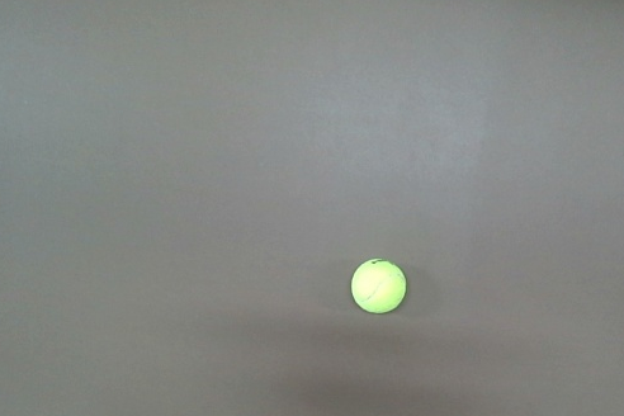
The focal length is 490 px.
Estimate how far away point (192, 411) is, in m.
0.661
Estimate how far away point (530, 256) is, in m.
0.616
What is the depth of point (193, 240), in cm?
62.8
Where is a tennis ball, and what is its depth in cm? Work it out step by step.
Pixel: (377, 282)
Opposite edges: (351, 286), (405, 286)
Span in pixels = 405 - 351 = 54 px
Actual span ≈ 6.4 cm
Depth = focal length × actual span / span in pixels = 490 × 6.4 / 54 = 58.1 cm
